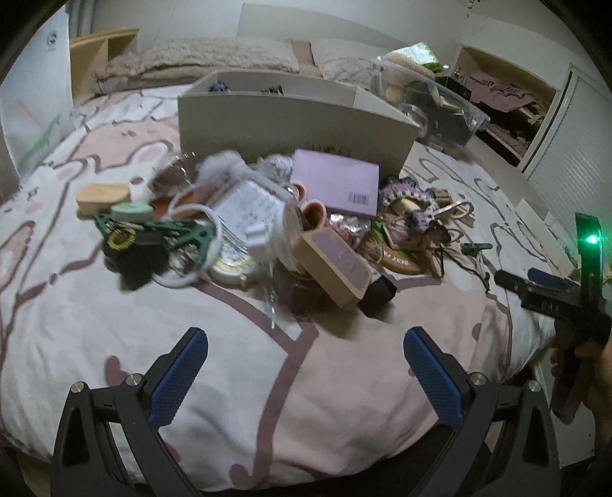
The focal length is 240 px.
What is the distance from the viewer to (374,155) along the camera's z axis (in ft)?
0.940

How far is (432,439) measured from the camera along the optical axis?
0.425ft

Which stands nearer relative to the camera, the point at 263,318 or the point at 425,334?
the point at 425,334

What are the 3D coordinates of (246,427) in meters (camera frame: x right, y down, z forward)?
(-0.037, 0.110, 0.124)

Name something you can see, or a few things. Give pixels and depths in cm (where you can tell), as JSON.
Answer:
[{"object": "pillows", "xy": [199, 61]}, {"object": "black block", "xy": [376, 292], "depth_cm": 19.2}, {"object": "container", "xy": [294, 126], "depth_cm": 24.5}, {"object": "tan box", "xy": [332, 263], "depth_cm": 16.7}, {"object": "purple book", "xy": [336, 184], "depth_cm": 24.0}]

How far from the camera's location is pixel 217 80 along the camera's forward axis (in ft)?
1.135

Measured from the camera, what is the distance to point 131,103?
0.431 m

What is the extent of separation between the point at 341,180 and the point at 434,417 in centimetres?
25.0

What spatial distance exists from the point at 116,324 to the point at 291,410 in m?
0.152

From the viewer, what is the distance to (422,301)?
0.710 ft

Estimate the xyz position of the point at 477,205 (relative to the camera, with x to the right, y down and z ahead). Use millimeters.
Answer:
(390, -127, 410)

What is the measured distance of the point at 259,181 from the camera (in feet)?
0.754

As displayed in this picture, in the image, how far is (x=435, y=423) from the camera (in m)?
0.139

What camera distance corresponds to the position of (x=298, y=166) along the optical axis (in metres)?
0.243

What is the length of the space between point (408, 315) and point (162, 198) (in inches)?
11.59

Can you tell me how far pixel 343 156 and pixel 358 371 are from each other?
0.835ft

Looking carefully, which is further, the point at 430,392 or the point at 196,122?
the point at 196,122

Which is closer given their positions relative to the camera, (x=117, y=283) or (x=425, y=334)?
(x=425, y=334)
